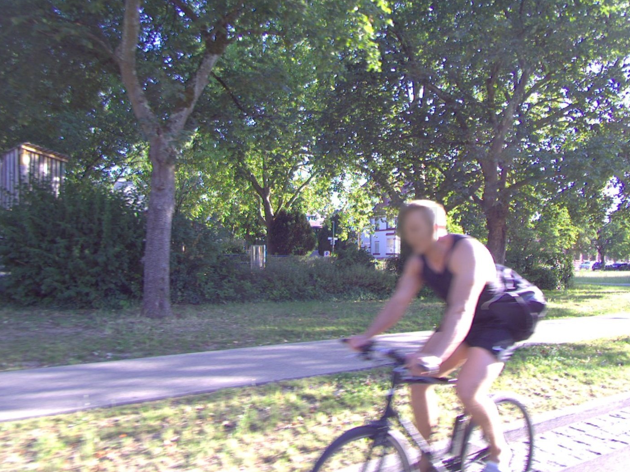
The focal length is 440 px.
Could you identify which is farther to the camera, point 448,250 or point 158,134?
point 158,134

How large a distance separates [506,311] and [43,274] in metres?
8.48

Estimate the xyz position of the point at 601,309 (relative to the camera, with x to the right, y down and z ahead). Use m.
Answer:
(7.36, 1.83, 11.84)

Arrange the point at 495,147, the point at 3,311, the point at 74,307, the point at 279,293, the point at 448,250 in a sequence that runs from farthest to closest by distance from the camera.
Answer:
1. the point at 495,147
2. the point at 279,293
3. the point at 74,307
4. the point at 3,311
5. the point at 448,250

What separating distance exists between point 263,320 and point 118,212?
3.99 m

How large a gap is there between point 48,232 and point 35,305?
1354 millimetres

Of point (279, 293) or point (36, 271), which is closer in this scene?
point (36, 271)

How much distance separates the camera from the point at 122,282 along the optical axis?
29.6 feet

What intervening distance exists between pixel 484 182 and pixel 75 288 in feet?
33.7

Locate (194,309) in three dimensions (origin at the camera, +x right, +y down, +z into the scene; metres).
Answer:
(-2.31, 1.36, 8.32)

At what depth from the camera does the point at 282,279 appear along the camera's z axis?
1110 cm

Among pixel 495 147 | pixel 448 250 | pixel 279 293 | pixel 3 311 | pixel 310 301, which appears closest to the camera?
pixel 448 250

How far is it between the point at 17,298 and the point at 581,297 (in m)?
14.9

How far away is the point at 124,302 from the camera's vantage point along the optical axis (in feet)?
28.1

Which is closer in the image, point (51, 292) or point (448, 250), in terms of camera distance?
point (448, 250)

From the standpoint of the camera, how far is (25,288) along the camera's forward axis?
8545 millimetres

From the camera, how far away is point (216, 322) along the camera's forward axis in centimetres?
732

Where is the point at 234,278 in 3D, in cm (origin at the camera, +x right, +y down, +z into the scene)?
(-202, 101, 1093)

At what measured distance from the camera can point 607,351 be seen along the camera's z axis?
7.20 meters

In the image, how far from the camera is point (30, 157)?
43.0 ft

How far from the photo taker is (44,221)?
8017 mm

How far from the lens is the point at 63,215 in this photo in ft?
27.1

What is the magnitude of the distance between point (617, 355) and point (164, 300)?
7.33 meters
